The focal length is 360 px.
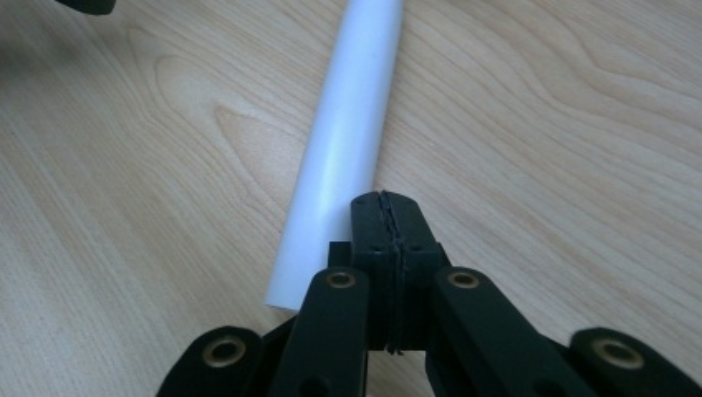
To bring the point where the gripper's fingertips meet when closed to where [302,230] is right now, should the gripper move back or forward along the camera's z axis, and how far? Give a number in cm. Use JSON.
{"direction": "back", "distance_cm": 1.8}

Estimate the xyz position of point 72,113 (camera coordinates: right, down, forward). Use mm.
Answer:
(-120, -37, 154)

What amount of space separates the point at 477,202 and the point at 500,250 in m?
0.018

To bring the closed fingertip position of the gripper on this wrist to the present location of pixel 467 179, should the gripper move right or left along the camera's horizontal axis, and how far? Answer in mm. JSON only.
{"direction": "right", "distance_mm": 34}

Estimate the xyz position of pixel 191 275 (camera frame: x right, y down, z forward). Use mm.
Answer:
(-56, 27, 126)

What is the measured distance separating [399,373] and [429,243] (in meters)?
0.051

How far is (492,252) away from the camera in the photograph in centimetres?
12.2

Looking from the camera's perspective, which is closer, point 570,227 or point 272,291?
point 272,291

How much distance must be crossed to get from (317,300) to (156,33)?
165mm

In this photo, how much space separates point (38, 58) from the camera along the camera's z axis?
0.167m

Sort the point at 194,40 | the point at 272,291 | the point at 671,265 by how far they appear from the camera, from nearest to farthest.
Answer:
the point at 272,291
the point at 671,265
the point at 194,40

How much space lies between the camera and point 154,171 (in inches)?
5.57

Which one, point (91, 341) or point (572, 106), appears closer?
point (91, 341)

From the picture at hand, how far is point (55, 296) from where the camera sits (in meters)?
0.126

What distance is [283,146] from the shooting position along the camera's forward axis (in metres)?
0.142

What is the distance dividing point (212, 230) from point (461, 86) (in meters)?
0.112

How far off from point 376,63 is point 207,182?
0.078m

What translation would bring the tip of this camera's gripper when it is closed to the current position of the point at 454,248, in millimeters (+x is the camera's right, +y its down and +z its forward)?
(27, 11, 11)

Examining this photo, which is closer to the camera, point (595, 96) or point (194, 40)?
point (595, 96)

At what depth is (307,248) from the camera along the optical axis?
0.304ft

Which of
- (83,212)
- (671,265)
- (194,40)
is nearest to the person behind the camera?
(671,265)

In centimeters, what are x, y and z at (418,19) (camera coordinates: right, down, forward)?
(3.0, -8.1, 16.1)

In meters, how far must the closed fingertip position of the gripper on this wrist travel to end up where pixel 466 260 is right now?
0.035

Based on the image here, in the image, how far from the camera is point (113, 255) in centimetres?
13.0

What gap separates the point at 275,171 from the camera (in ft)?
0.453

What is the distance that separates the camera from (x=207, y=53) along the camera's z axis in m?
0.162

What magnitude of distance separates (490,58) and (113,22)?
0.177m
